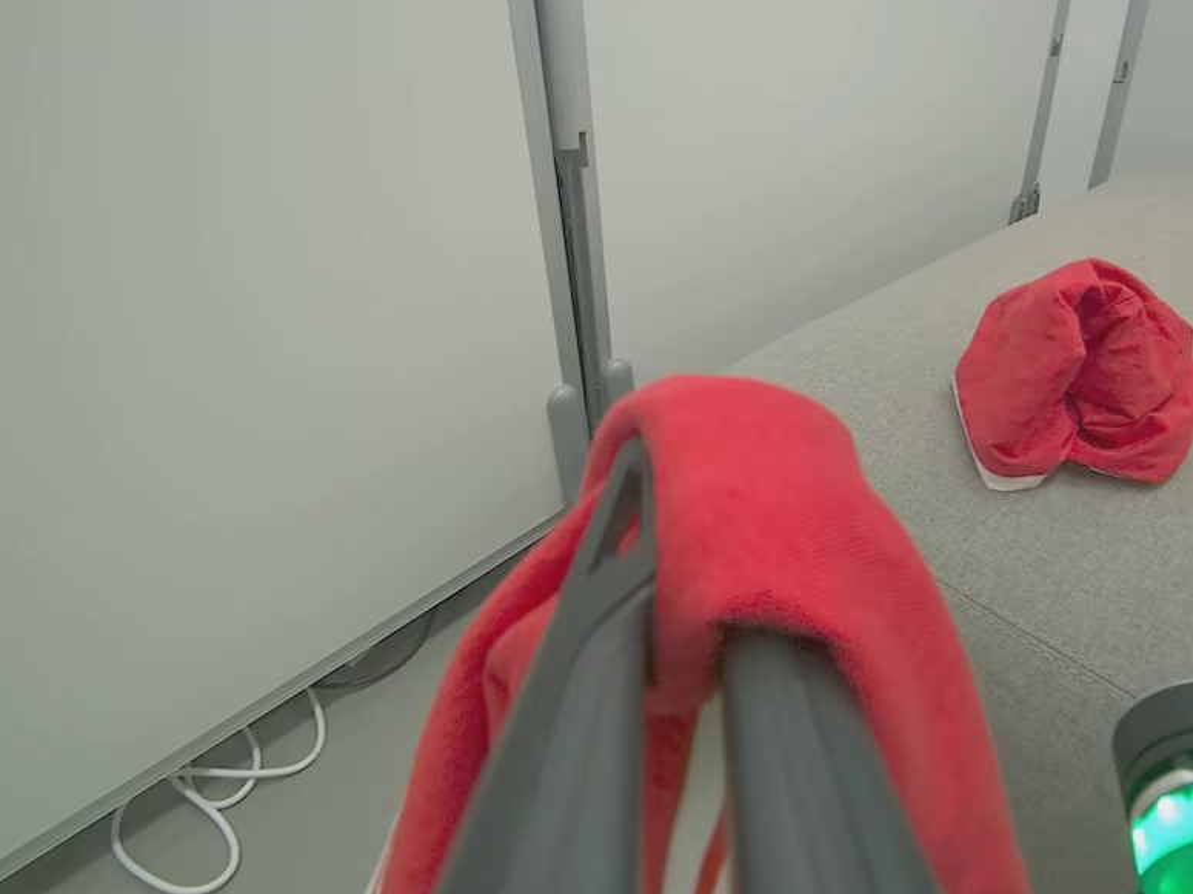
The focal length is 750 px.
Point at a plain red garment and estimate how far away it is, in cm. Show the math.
Location: (1081, 368)
Edges: (1072, 264), (1081, 462)
Size in the image = sqrt((1081 - 1072)^2 + (462 - 264)^2) = 198 px
Real size ≈ 11.8 cm
Depth = focal length * real size / size in the image = 750 * 11.8 / 198 = 44.7 cm
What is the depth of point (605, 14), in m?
0.70
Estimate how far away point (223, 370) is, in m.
0.57
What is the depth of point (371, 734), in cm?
74.1
